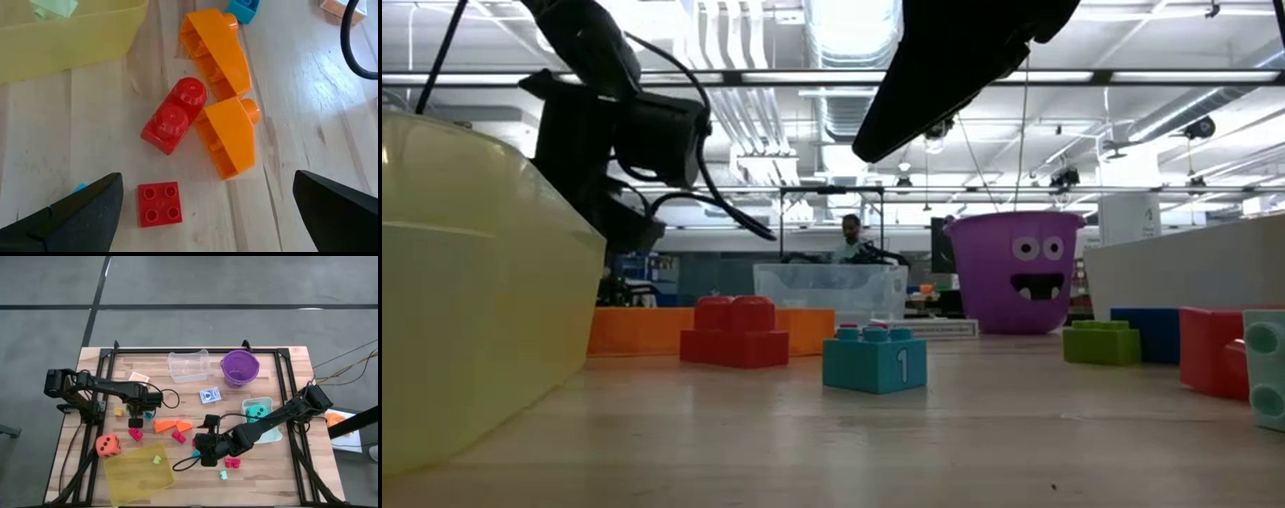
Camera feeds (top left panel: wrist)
Question: is the small red square brick seen at (159, 203) left of the jaws
Answer: yes

Question: In this camera frame, is the small red square brick seen at (159, 203) above or below where the gripper is pointing, i.e. should it move up or down?
Answer: To point right at the small red square brick seen at (159, 203), the image-frame shift for the gripper is down.

Question: fingertips to the small red square brick seen at (159, 203), forward component along the gripper's axis only?
Answer: Along the tool axis, the small red square brick seen at (159, 203) sits beyond the tool tip by 7.2 centimetres.

